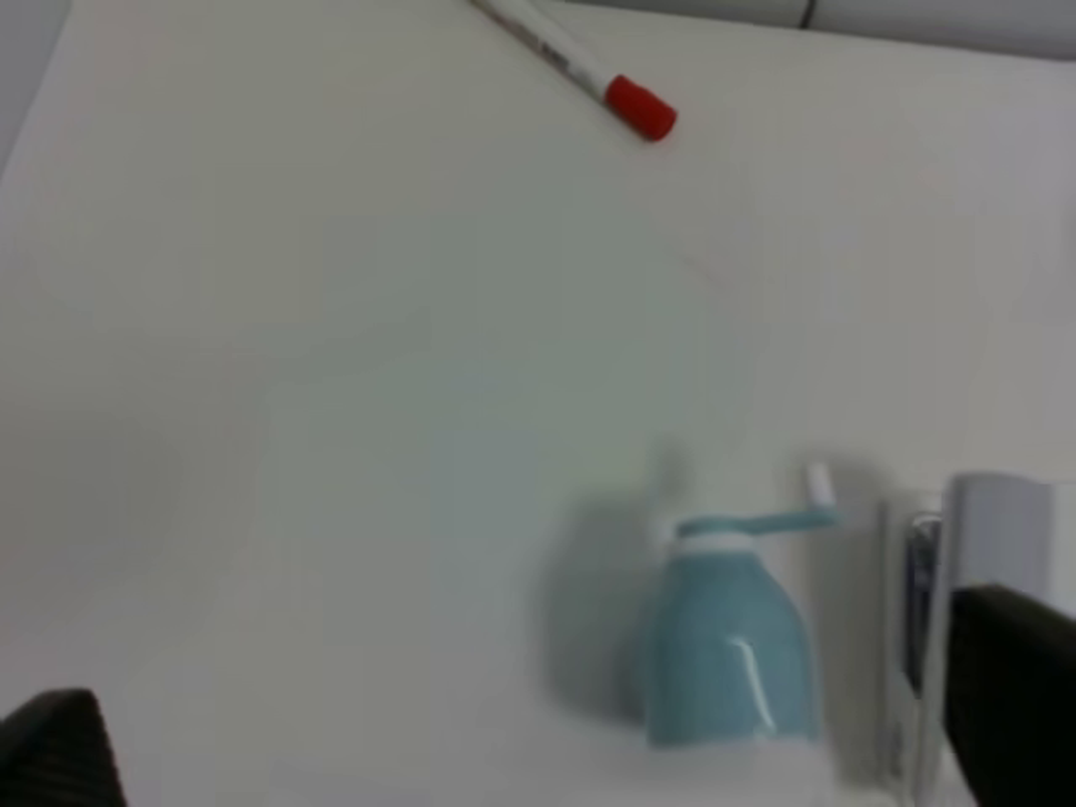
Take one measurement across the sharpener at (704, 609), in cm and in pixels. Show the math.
True span ~ 5.4 cm
Edge pixels: (651, 606), (800, 617)
Span in the image = sqrt((800 - 651)**2 + (617 - 606)**2) = 149 px
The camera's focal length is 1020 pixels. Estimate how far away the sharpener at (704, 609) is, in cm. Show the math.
Distance = focal length * true span / span in the image = 1020 * 5.4 / 149 = 37.0 cm
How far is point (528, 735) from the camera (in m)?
0.414
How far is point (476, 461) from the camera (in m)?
0.462
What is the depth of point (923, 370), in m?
0.482
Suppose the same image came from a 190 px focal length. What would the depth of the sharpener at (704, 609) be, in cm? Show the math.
Distance = focal length * true span / span in the image = 190 * 5.4 / 149 = 6.9 cm
